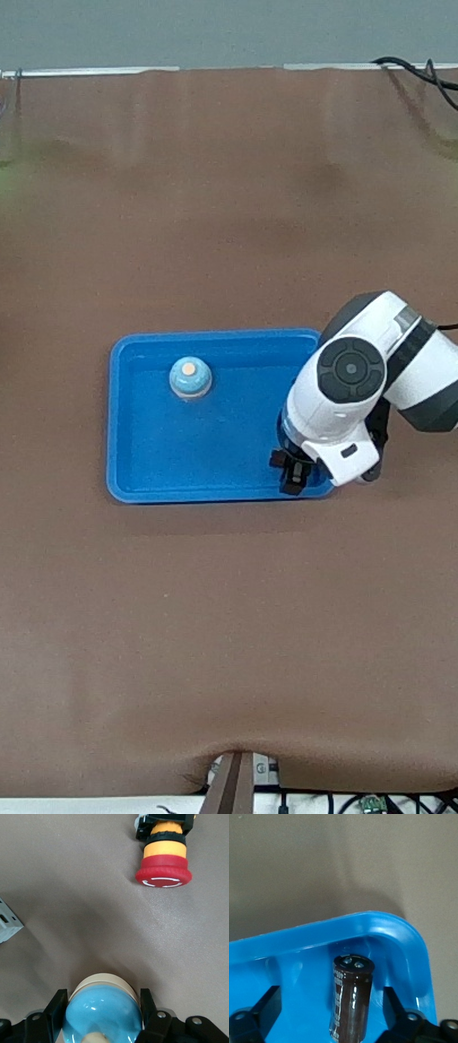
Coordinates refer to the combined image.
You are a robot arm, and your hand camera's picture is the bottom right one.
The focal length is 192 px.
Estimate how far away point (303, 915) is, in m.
0.145
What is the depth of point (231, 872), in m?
0.138
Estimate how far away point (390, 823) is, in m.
0.126
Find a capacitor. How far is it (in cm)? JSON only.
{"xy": [351, 996], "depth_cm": 13.0}
